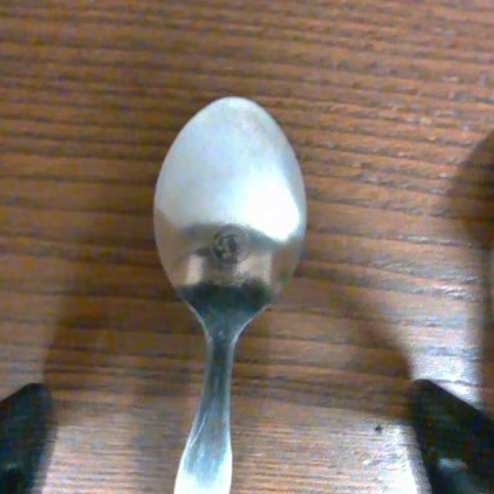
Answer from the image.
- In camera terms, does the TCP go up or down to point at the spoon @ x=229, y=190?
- up
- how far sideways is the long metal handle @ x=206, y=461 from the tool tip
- left by 5 mm
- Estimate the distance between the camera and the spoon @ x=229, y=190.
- about 82 mm
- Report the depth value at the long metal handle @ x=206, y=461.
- about 94 mm
